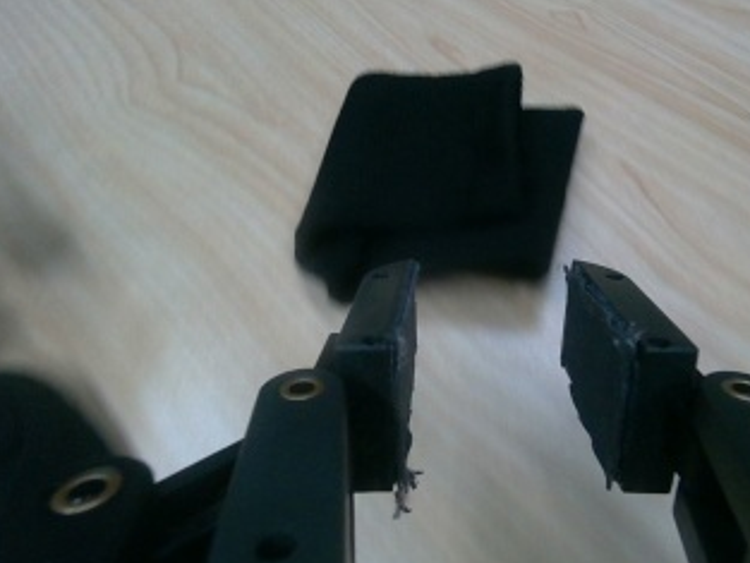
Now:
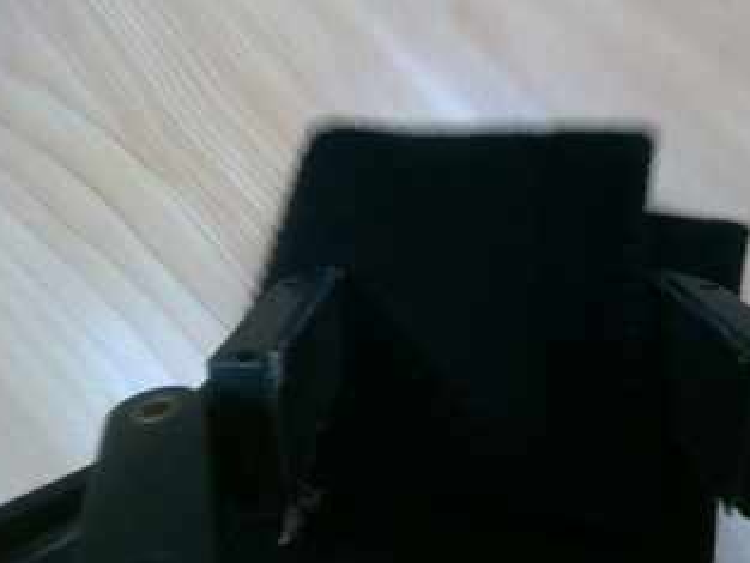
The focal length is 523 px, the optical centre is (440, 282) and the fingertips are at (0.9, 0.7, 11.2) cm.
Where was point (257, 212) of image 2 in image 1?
[320, 137]
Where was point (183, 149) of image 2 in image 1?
[279, 111]
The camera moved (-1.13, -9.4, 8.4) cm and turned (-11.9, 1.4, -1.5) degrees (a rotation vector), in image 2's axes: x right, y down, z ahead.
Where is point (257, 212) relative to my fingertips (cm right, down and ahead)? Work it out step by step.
Same point in image 1: (320, 137)
Lens distortion: small
Corrected for the turn = (320, 137) rotated by (11.9, -1.4, 1.5) degrees = (301, 6)
Shift in y = 6 − 212 = -206 px
Pixels from centre = 6 − 282 = -276 px
Depth = (focal length × move down − pixels from centre × move ahead) ÷ shift = (523 × (-9.4) − (-276) × 8.4) ÷ (-206) = (-4916.2 − (-2318.4)) ÷ (-206) = -2597.8 ÷ (-206) = 12.6 cm
Right of the camera = (x − centre x) × depth ÷ focal length = (257 − 440) × 12.6 ÷ 523 = -4.4 cm
Down from the camera = (y − centre y) × depth ÷ focal length = (212 − 282) × 12.6 ÷ 523 = -1.7 cm
From the fingertips = (right, down, depth) − fingertips = (-4.4, -1.7, 12.6) − (0.9, 0.7, 11.2) = (-5.3, -2.4, 1.4) cm
Would closing now pinch that exact spot? no
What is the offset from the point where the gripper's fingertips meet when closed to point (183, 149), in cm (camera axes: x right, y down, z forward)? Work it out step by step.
Same point in image 1: (279, 111)
Lens distortion: small
Corrected for the turn = (279, 111) rotated by (11.9, -1.4, 1.5) degrees = (255, -27)
Shift in y = -27 − 149 = -176 px
Pixels from centre = -27 − 282 = -309 px
Depth = (focal length × move down − pixels from centre × move ahead) ÷ shift = (523 × (-9.4) − (-309) × 8.4) ÷ (-176) = (-4916.2 − (-2595.6)) ÷ (-176) = -2320.6 ÷ (-176) = 13.2 cm
Right of the camera = (x − centre x) × depth ÷ focal length = (183 − 440) × 13.2 ÷ 523 = -6.5 cm
Down from the camera = (y − centre y) × depth ÷ focal length = (149 − 282) × 13.2 ÷ 523 = -3.4 cm
From the fingertips = (right, down, depth) − fingertips = (-6.5, -3.4, 13.2) − (0.9, 0.7, 11.2) = (-7.4, -4.1, 2.0) cm
Would closing now pinch that exact spot? no
